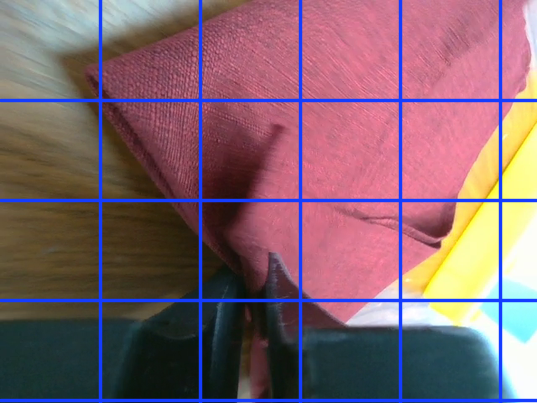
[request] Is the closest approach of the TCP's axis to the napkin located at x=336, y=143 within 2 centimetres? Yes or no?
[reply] No
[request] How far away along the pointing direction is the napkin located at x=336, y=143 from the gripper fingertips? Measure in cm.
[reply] 4.5 centimetres
